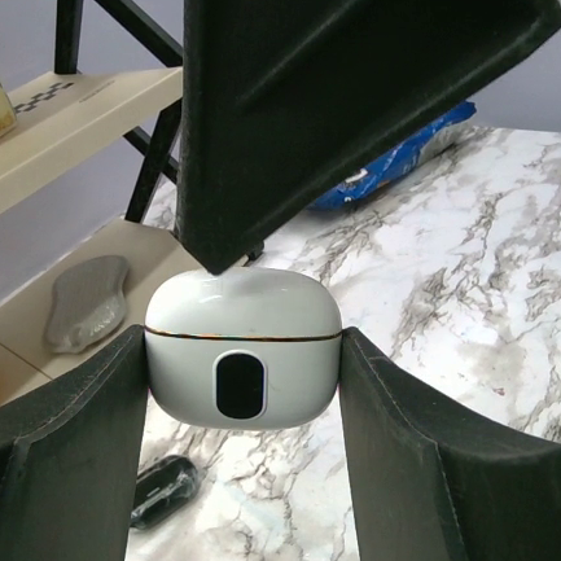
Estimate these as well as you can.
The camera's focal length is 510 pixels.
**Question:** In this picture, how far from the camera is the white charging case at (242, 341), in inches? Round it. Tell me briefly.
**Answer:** The depth of the white charging case at (242, 341) is 5 inches.

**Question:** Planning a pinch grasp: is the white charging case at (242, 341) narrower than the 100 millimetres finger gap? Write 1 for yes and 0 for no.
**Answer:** 1

